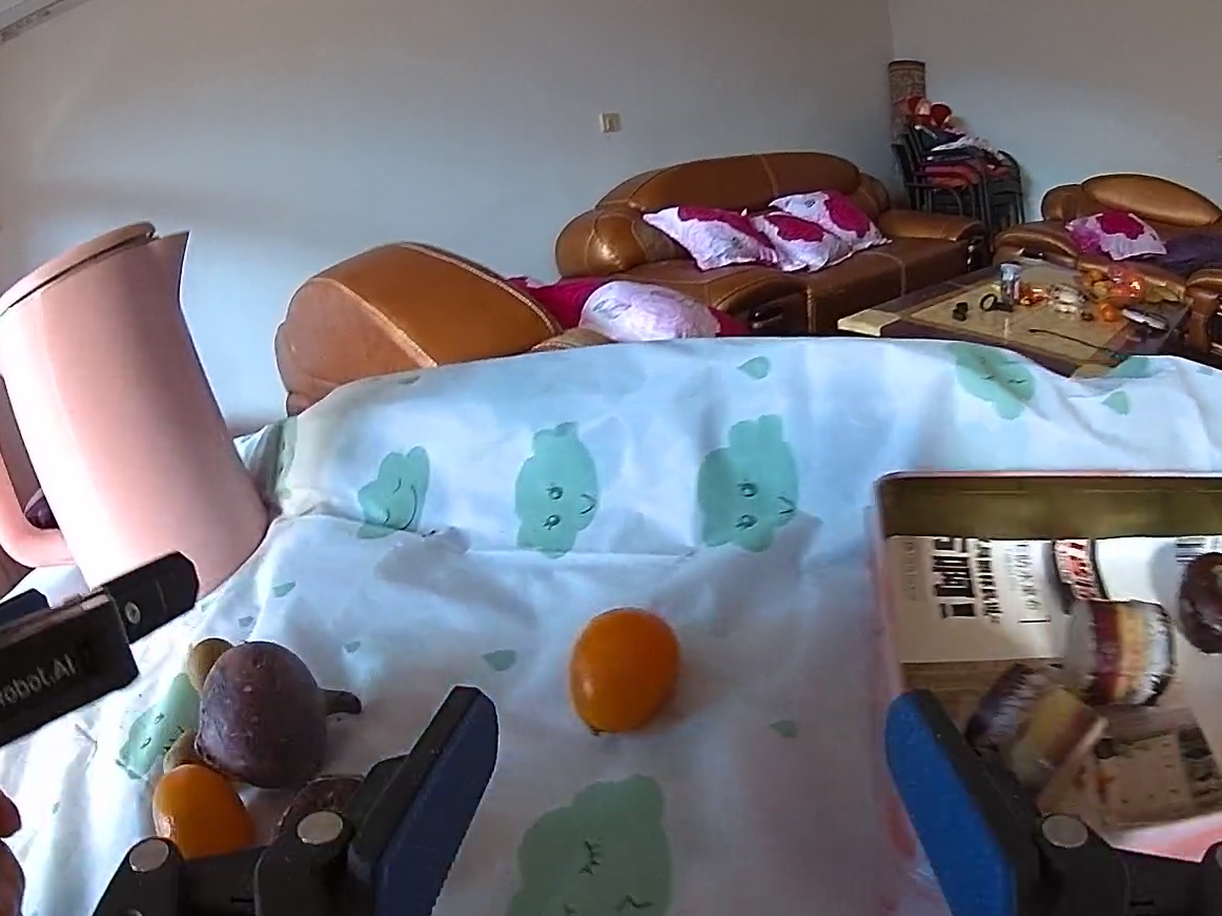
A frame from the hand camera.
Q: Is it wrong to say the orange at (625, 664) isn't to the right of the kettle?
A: yes
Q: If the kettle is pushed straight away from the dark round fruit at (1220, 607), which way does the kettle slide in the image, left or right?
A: left
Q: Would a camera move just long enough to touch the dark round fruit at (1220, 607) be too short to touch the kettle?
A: yes
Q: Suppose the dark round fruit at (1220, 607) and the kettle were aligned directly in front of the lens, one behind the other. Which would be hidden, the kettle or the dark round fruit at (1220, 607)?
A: the kettle
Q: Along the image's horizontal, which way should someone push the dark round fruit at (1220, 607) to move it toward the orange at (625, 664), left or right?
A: left
